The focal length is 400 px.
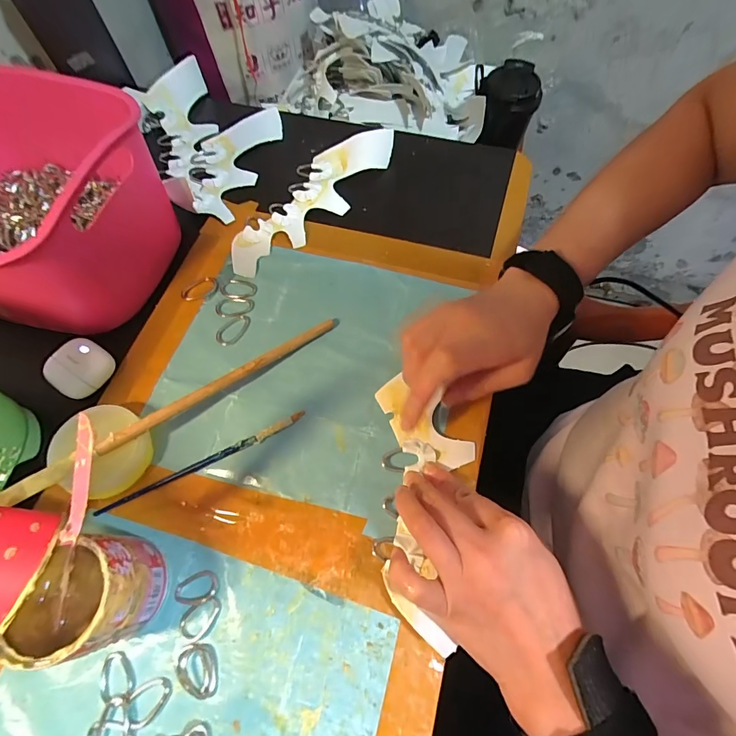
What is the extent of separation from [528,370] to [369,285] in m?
0.175

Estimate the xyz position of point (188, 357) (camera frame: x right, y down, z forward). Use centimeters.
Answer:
(-16.0, -0.9, 35.4)

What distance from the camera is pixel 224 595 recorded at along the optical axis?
275 mm

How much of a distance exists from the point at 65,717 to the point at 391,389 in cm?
30.0

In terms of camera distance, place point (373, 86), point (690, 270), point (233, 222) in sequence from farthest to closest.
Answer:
1. point (690, 270)
2. point (373, 86)
3. point (233, 222)

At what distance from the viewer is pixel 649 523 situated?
20.8cm

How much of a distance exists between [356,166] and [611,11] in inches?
21.36

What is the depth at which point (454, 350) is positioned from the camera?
24.5 cm

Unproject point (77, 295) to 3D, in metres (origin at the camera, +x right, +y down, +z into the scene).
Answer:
(-0.227, -0.057, 0.312)

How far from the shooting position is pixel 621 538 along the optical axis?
9.53 inches

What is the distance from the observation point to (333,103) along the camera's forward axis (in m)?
0.598

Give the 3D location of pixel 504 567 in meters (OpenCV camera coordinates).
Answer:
(0.077, 0.113, 0.225)

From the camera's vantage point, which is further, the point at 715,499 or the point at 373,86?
the point at 373,86

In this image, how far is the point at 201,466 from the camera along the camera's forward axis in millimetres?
312

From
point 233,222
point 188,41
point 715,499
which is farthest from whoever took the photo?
point 188,41

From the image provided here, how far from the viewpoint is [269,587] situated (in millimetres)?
277

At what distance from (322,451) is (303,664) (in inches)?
5.51

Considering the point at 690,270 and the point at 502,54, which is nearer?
the point at 502,54

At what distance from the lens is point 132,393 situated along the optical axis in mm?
341

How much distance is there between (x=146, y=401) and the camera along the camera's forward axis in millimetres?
338

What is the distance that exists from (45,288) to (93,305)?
0.033 meters

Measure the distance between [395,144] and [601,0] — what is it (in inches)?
18.52
